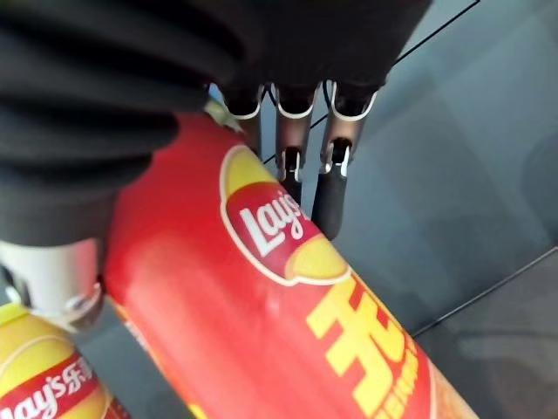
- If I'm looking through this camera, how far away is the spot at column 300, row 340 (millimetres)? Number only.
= 72
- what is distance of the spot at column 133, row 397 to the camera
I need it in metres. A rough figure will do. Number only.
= 0.33
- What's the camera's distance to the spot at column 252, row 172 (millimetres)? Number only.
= 87
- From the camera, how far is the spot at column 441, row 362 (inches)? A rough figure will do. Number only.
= 10
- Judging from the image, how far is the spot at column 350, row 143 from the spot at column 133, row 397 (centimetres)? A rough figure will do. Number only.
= 38
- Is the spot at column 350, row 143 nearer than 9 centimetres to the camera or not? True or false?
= false
